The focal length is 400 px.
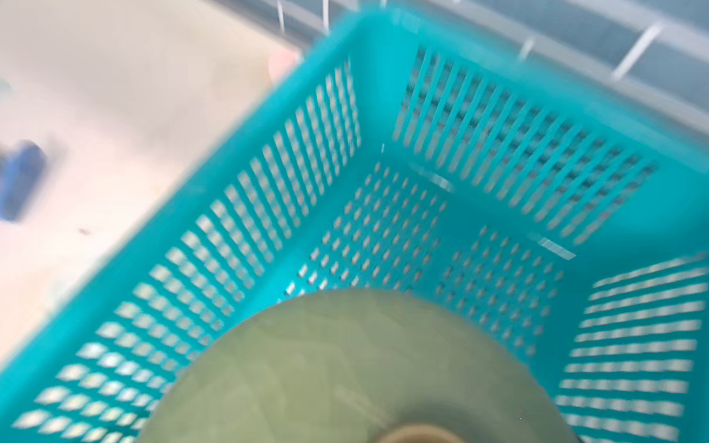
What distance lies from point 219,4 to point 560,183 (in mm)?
417

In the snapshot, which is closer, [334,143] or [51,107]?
[334,143]

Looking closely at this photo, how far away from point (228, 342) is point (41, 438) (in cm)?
17.8

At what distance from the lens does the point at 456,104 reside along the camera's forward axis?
0.292 metres

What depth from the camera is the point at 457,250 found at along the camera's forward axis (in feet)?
1.094

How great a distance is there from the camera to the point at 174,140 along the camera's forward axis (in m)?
0.369

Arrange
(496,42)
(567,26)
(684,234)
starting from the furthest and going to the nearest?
1. (496,42)
2. (567,26)
3. (684,234)

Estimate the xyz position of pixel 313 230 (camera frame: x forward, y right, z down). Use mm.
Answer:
(328, -34, 6)

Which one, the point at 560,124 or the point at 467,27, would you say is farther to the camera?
the point at 467,27

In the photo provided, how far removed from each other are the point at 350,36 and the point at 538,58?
0.538 feet

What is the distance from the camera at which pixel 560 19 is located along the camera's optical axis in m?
0.296

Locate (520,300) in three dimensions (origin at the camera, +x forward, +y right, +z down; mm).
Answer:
(319, 129, 57)

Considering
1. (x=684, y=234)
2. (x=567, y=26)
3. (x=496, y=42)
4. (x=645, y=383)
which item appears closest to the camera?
(x=645, y=383)

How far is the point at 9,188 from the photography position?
0.309 m

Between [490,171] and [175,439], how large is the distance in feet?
0.998

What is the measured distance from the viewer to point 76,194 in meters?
0.334

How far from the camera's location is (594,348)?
283 mm

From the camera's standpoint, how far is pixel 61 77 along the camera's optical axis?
0.392 meters

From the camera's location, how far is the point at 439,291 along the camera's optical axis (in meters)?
0.317

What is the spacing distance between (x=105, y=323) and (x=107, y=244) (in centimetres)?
15.8

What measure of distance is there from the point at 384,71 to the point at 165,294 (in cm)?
21.5

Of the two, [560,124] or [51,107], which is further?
[51,107]

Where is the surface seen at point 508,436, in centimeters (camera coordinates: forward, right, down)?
(6.3, 2.4, 3.1)
